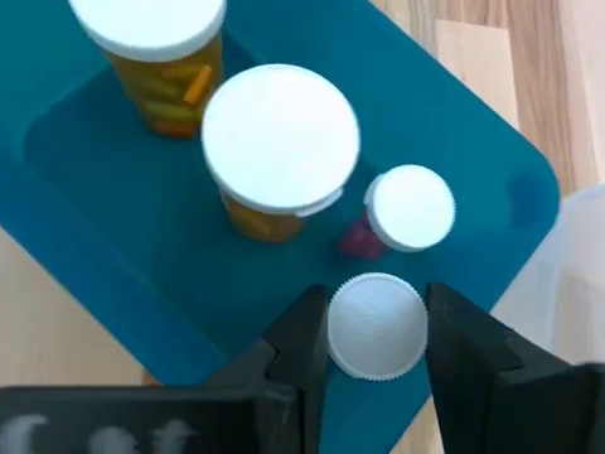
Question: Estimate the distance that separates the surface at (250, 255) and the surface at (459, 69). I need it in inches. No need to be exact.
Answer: It's about 6 in.

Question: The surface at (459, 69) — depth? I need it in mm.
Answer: The camera is 215 mm from the surface at (459, 69).

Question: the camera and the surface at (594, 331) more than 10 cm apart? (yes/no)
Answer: Yes

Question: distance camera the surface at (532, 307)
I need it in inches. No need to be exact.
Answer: It's about 7 in away.

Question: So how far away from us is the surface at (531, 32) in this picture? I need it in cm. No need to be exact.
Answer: That's 23 cm.

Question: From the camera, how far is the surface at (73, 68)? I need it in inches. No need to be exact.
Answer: 7 in.

